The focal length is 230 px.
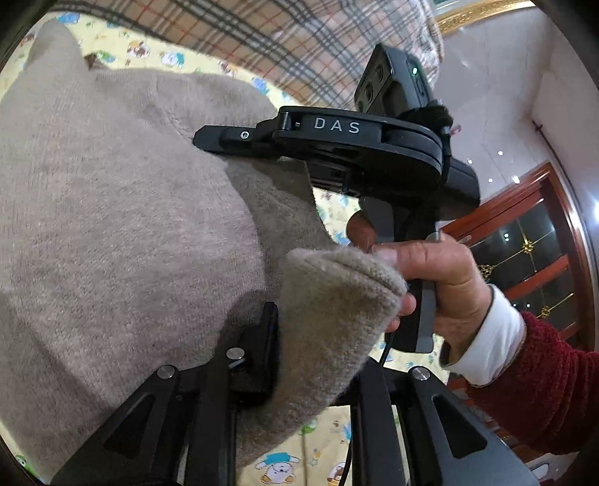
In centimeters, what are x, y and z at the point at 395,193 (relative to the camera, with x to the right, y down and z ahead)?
(5.7, -3.3, 12.0)

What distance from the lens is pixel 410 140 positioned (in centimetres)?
8.6

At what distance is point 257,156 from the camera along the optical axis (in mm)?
134

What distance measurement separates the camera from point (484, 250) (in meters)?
1.418

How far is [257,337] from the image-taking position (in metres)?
0.088

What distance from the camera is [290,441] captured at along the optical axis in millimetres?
135

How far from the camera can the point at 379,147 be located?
87 millimetres

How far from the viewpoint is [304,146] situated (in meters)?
0.102

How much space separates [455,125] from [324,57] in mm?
1354

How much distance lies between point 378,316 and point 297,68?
40.3 centimetres

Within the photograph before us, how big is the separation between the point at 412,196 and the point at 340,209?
23.7 cm

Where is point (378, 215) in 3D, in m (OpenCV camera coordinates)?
(0.054, -0.023, 0.141)

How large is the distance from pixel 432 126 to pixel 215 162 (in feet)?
0.436

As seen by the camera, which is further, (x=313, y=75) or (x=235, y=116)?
(x=313, y=75)

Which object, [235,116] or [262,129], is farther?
[235,116]

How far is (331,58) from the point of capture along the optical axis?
0.983ft

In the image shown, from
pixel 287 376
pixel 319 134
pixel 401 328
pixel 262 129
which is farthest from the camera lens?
pixel 401 328

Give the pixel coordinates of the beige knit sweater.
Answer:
(112, 224)
